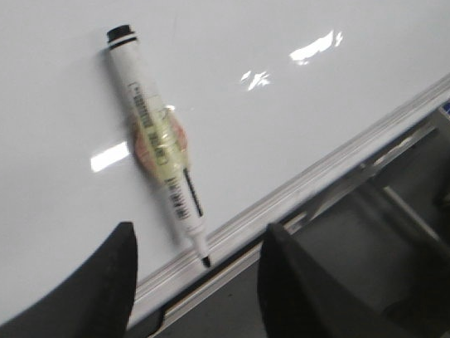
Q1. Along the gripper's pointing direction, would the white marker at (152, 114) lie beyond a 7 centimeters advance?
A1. yes

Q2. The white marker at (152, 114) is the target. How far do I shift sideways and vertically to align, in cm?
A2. 2.4 centimeters to the left and 0.6 centimeters up

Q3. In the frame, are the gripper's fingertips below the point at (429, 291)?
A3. no

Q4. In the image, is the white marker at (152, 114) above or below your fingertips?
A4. above

